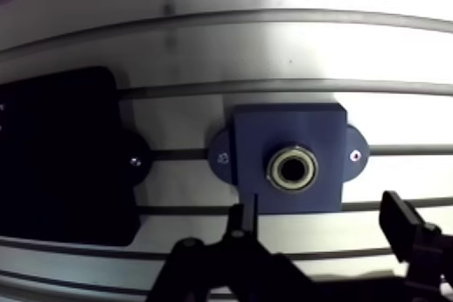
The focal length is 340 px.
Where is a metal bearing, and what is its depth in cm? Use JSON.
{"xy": [291, 169], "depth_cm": 22.7}
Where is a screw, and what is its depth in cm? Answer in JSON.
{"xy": [355, 154], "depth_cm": 24.3}
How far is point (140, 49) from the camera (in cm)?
21.9
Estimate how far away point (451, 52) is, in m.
0.216
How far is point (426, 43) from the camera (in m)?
0.215
